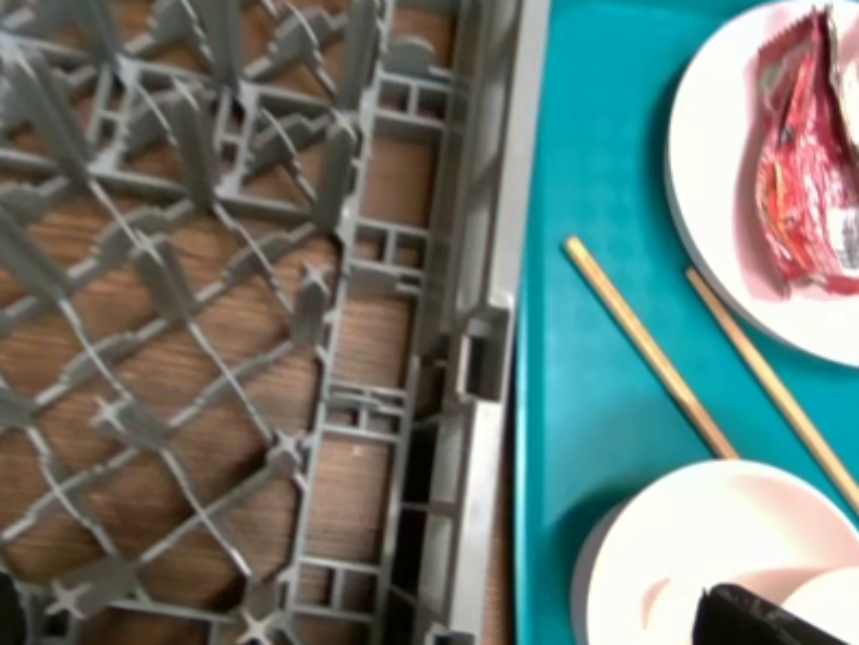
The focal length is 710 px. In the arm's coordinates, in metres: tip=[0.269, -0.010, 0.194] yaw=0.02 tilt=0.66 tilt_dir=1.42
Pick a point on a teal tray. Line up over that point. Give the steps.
Teal tray: at (606, 436)
Going straight down, the gripper lands at: (297, 539)
Gap right in the picture ≈ 0.136 m
Gap up in the picture ≈ 0.043 m
Picture right, in the arm's axes = (cos(yaw), sin(yaw)) = (cos(0.02), sin(0.02)) = (1.000, 0.020)
Picture up, in the arm's axes = (-sin(yaw), cos(yaw)) = (-0.020, 1.000)
Move = gap right × picture right + gap up × picture up = 0.136 × (1.000, 0.020) + 0.043 × (-0.020, 1.000) = (0.135, 0.046) m
Target = tip + move = (0.269, -0.010) + (0.135, 0.046) = (0.404, 0.036) m
Distance to move = √(0.135² + 0.046²) = 0.143 m
Lined up already (within 0.02 m)? 0.143 ≥ 0.02, so no
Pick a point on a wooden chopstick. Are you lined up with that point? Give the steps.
Wooden chopstick: at (784, 401)
Going straight down, the gripper lands at: (297, 539)
Gap right in the picture ≈ 0.221 m
Gap up in the picture ≈ 0.061 m
Picture right, in the arm's axes = (cos(yaw), sin(yaw)) = (cos(0.02), sin(0.02)) = (1.000, 0.020)
Picture up, in the arm's axes = (-sin(yaw), cos(yaw)) = (-0.020, 1.000)
Move = gap right × picture right + gap up × picture up = 0.221 × (1.000, 0.020) + 0.061 × (-0.020, 1.000) = (0.220, 0.065) m
Target = tip + move = (0.269, -0.010) + (0.220, 0.065) = (0.489, 0.055) m
Distance to move = √(0.220² + 0.065²) = 0.229 m
Lined up (within 0.02 m)? 0.229 ≥ 0.02, so no
